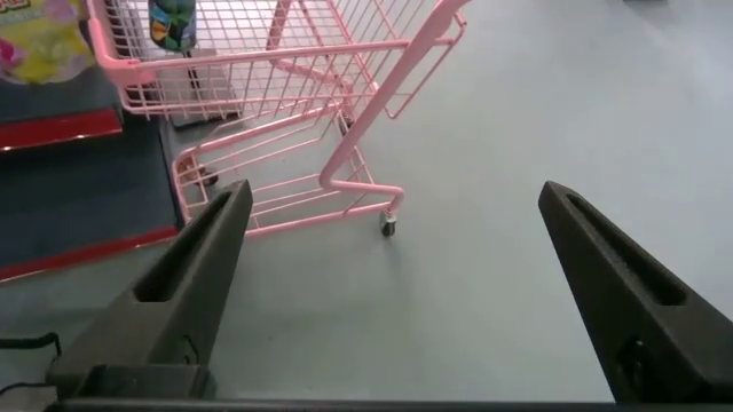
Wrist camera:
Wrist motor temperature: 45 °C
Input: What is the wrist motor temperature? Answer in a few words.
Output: 45 °C
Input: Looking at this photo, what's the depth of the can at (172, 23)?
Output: The camera is 21.0 in from the can at (172, 23).
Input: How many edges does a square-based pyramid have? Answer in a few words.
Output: Eight edges
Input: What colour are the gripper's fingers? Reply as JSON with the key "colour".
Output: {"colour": "black"}
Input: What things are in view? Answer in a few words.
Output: Shopping cart, can, yellow bag, shelves, gripper fingers, floor
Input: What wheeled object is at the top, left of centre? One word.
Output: Cart
